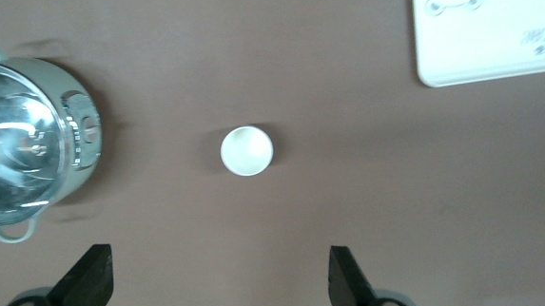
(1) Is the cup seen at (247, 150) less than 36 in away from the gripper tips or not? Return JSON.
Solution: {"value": true}
